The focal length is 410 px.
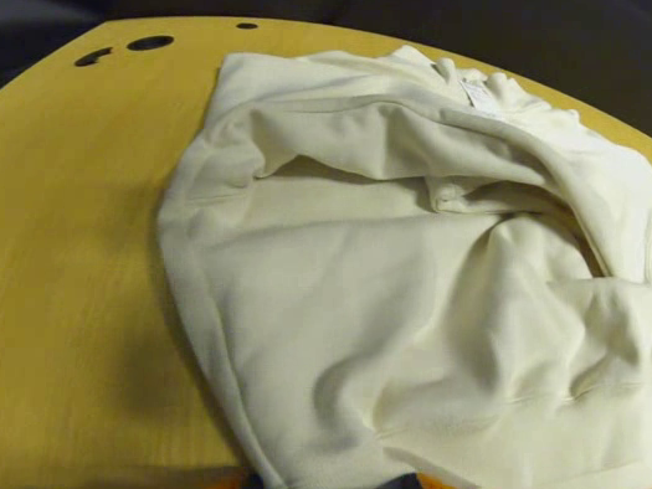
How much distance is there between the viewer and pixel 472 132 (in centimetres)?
20.3

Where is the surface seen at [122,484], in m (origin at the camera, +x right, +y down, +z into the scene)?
(-0.083, 0.103, 0.114)

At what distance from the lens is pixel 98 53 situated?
1.229 ft

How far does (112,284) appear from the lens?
0.177m

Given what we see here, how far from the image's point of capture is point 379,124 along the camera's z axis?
0.215m

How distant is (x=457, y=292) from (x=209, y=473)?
0.149 meters

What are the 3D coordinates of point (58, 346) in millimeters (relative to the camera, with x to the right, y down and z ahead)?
(-126, 48, 150)

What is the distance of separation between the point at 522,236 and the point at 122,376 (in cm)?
22.4

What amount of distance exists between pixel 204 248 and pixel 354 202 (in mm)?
91

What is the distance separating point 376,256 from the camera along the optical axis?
19.7 centimetres

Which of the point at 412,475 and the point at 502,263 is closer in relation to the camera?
the point at 412,475

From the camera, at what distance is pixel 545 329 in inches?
6.93

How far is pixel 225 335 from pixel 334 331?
1.83 inches

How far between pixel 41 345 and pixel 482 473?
0.211m

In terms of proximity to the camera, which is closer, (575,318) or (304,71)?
(575,318)

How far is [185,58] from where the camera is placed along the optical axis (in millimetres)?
367

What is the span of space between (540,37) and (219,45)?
0.416 meters

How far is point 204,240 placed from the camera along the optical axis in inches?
7.40

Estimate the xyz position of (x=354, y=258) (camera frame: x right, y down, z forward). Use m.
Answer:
(0.014, 0.008, 0.194)

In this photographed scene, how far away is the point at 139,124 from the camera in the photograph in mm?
268

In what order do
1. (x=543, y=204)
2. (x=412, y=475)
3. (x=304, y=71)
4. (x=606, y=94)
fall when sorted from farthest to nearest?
(x=606, y=94), (x=304, y=71), (x=543, y=204), (x=412, y=475)

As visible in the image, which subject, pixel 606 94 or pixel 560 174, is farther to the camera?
pixel 606 94

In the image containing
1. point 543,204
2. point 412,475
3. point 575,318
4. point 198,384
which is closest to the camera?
point 412,475
